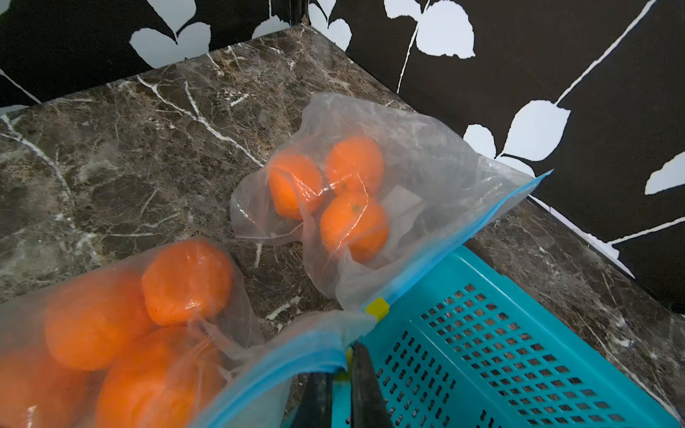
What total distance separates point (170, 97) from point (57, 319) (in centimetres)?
32.1

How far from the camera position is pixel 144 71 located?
1.426ft

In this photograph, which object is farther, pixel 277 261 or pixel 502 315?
pixel 277 261

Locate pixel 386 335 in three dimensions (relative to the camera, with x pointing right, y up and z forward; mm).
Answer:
(49, -114, 253)

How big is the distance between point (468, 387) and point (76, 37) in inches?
26.53

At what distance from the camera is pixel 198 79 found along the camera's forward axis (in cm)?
39.9

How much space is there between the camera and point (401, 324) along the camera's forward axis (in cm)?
26.2

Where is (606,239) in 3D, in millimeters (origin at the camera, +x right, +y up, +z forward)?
(422, -29, 377)

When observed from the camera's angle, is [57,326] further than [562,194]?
No

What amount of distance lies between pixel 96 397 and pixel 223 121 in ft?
1.060

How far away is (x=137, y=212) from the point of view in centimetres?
28.1

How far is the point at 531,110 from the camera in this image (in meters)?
0.361

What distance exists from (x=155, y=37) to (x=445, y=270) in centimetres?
57.2

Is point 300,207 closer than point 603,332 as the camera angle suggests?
Yes

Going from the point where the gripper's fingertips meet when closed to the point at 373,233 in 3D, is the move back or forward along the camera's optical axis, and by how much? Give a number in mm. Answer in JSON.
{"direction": "forward", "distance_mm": 148}

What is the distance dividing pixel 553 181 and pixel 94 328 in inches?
22.86

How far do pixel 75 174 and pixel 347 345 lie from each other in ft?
1.281

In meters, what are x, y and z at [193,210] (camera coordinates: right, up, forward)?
(-0.177, 0.010, 0.292)

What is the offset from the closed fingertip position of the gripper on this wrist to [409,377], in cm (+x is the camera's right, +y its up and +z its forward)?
(7.1, -9.9, 14.9)

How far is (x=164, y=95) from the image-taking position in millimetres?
372

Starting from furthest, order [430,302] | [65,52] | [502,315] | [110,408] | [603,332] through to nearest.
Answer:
[65,52]
[603,332]
[430,302]
[502,315]
[110,408]

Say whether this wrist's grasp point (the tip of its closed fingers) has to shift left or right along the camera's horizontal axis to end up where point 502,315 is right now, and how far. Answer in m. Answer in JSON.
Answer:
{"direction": "right", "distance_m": 0.137}

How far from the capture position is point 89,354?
6.54 inches

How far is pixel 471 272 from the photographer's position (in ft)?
0.644

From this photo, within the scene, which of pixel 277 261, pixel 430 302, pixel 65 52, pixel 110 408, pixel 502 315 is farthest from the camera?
pixel 65 52

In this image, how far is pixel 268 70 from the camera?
43.8 centimetres

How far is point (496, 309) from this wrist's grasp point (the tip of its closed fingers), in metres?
0.166
